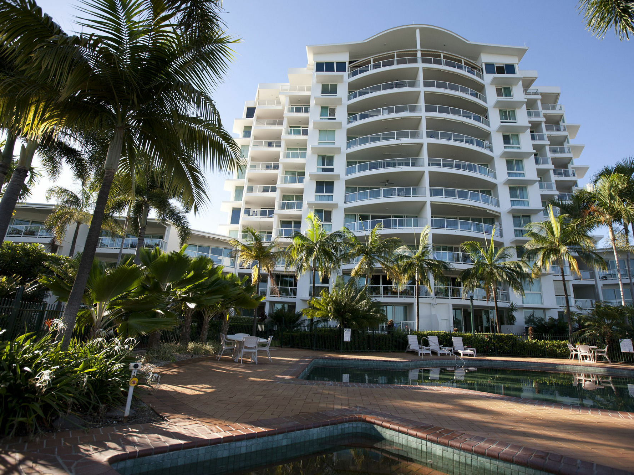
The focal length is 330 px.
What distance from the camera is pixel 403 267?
2002cm

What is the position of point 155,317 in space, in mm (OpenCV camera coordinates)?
(-3661, 1811, 7633)

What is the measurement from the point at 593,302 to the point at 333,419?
35091 mm

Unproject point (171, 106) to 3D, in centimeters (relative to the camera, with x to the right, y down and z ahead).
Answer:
(-263, -238, 611)

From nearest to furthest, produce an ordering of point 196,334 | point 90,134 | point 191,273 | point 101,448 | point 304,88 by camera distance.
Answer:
point 101,448
point 90,134
point 191,273
point 196,334
point 304,88

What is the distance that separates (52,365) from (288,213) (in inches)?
1035

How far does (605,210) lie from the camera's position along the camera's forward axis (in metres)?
19.6

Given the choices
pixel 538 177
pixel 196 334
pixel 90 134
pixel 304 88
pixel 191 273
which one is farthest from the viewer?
pixel 304 88

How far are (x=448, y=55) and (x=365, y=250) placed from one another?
78.4 ft

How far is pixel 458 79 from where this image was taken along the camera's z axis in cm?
3133

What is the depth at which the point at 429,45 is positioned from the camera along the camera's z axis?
103 ft

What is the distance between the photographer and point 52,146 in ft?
35.2

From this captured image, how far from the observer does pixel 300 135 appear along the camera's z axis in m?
32.3

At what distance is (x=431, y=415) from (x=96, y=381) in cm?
525

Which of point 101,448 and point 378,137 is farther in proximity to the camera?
point 378,137

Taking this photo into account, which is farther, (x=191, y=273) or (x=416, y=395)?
(x=191, y=273)

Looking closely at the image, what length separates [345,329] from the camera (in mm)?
16763

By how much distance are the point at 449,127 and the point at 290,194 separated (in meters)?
15.9

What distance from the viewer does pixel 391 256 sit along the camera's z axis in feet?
67.8

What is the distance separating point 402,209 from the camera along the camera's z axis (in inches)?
1116

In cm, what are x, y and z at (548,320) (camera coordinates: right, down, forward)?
(1707, 610, 2403)

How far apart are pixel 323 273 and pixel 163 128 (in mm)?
16008

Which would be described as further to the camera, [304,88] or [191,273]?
[304,88]
